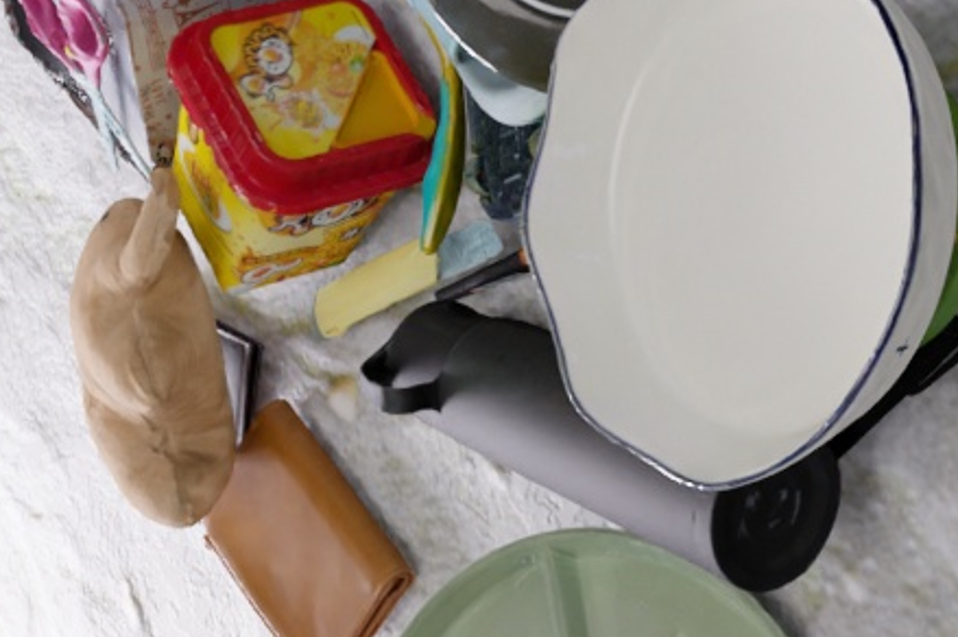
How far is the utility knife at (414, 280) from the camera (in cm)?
98.4
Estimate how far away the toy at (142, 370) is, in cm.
103.8
